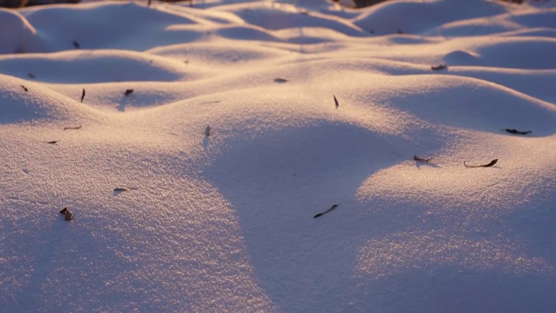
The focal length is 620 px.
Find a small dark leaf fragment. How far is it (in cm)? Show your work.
Location: (482, 166)
Opposite edges: (463, 164), (498, 161)
Apparent span = √((498 - 463)² + (164 - 161)²) = 35 px
Physical span ≈ 4.8 cm
Depth = focal length × physical span / apparent span = 620 × 4.8 / 35 = 85.0 cm
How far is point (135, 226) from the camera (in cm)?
73.7
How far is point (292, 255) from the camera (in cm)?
71.8
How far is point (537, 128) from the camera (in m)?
1.000
